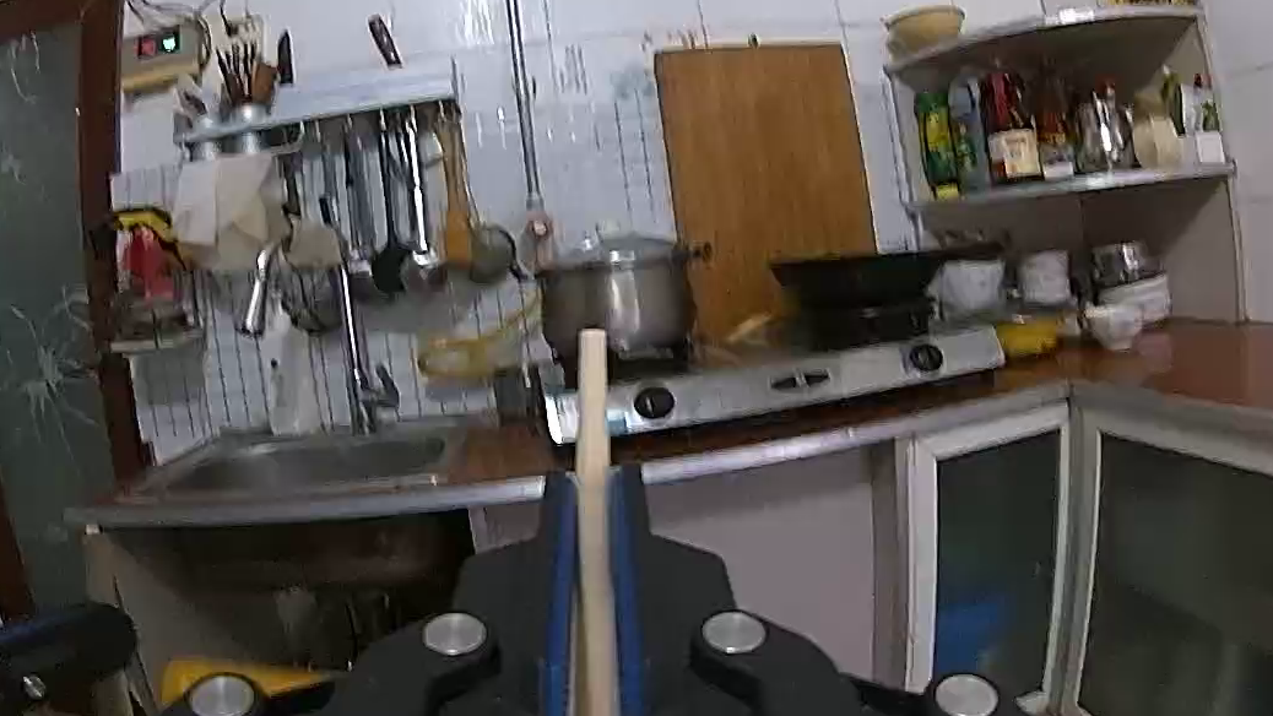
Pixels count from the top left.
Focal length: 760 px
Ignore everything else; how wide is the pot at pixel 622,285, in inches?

9

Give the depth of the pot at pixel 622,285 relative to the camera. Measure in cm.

112

